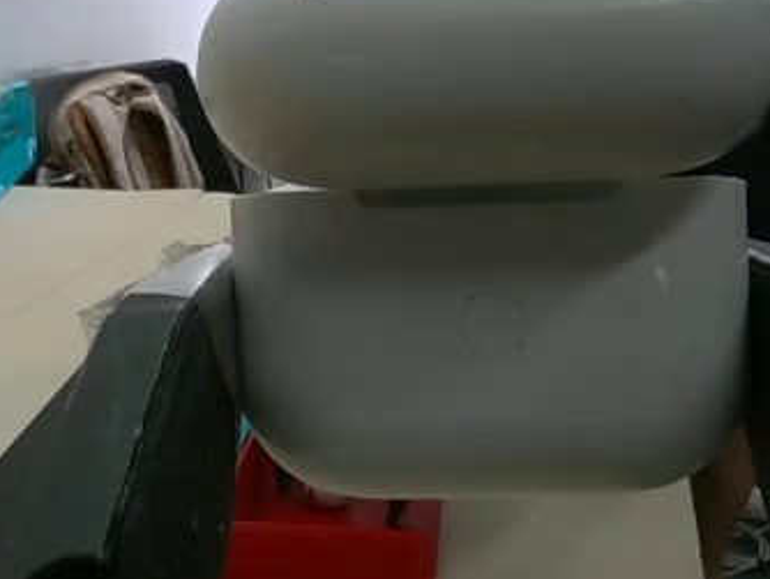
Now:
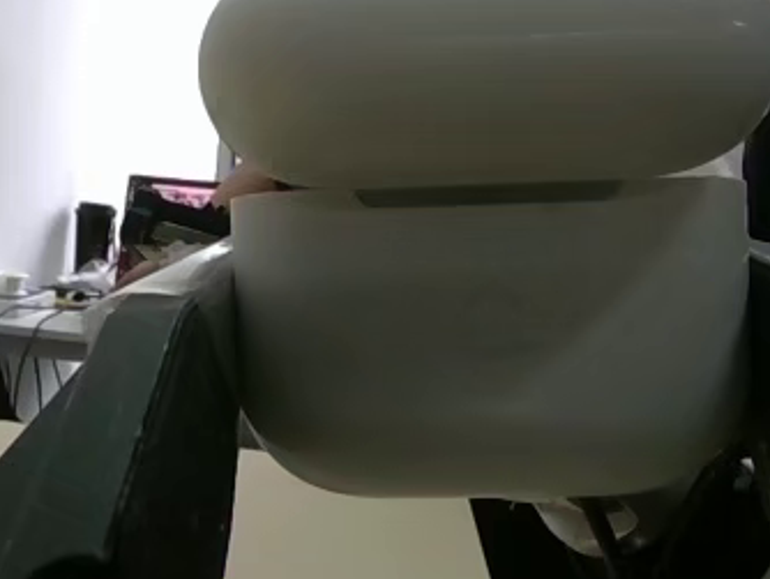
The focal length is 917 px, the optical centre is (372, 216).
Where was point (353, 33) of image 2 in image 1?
moved
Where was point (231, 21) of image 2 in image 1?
on the gripper
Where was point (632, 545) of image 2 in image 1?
hidden
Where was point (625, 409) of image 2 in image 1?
on the gripper
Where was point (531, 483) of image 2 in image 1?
on the gripper
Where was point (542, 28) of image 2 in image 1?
moved
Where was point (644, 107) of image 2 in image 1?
on the gripper
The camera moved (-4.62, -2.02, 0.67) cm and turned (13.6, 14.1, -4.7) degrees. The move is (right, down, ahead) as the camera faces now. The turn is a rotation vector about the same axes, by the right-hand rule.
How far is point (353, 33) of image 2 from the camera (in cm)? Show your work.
In image 1: it moved, so can't triangulate
Depth by eye ≈ 7.8 cm
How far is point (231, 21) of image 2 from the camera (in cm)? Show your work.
In image 1: it moves with the camera, so can't triangulate
Depth by eye ≈ 8.1 cm
